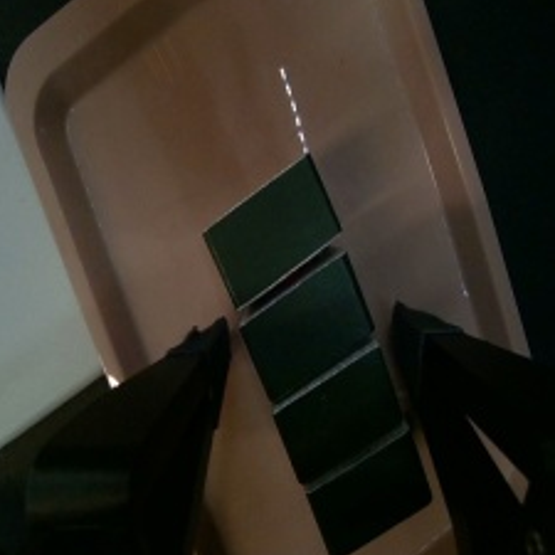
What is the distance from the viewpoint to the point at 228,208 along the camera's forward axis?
0.150m

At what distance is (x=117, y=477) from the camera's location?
0.234 feet

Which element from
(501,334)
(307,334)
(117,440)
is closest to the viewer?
(117,440)

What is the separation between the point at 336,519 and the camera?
0.121 meters

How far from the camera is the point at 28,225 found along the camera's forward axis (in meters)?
0.152

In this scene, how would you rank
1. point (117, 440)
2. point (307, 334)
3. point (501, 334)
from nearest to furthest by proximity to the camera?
point (117, 440) < point (307, 334) < point (501, 334)

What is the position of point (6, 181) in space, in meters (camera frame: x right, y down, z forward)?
(-0.103, -0.027, 0.151)

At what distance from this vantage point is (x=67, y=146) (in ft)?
0.490

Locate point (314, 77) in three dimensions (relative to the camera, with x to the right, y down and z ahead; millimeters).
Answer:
(14, -58, 150)

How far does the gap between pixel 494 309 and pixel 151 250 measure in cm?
13.3

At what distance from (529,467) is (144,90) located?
0.148m

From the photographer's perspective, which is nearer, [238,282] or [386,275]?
[238,282]

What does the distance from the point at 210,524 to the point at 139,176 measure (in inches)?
4.23

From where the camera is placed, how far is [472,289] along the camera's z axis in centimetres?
15.1

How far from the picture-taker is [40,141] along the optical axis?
0.143 m

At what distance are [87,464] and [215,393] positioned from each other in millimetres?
58

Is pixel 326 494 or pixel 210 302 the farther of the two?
pixel 210 302

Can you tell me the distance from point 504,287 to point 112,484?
13.9cm

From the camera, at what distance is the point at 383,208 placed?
0.498ft

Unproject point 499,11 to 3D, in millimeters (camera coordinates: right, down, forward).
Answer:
(89, -80, 152)

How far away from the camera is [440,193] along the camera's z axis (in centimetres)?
15.1

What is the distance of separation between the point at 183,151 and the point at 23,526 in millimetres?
131

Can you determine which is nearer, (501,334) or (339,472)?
(339,472)
